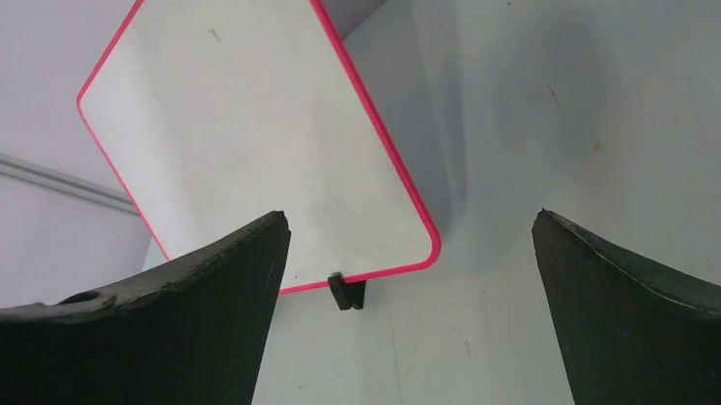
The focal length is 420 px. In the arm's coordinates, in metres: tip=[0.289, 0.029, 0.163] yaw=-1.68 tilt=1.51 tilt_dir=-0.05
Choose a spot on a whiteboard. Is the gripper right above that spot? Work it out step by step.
Whiteboard: pixel (229, 112)
Going straight down, the gripper lands at: (586, 310)
Error right in the image ≈ -0.199 m
Error up in the image ≈ 0.166 m
Image right, in the arm's axes = (cos(yaw), sin(yaw)) = (cos(-1.68), sin(-1.68)) = (-0.109, -0.994)
Image up, in the arm's axes = (-sin(yaw), cos(yaw)) = (0.994, -0.109)
Move = error right × image right + error up × image up = -0.199 × (-0.109, -0.994) + 0.166 × (0.994, -0.109) = (0.187, 0.180) m
Goal = tip + move = (0.289, 0.029) + (0.187, 0.180) = (0.476, 0.209) m
Length of the move = √(0.187² + 0.180²) = 0.260 m
Lined up (within 0.02 m)? 0.260 ≥ 0.02, so no
